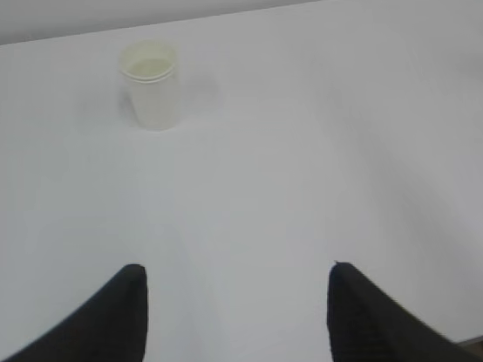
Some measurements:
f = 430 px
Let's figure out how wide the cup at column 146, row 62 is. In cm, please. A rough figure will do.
5 centimeters
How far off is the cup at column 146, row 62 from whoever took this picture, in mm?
501 millimeters
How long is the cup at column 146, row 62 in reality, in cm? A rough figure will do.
10 centimeters
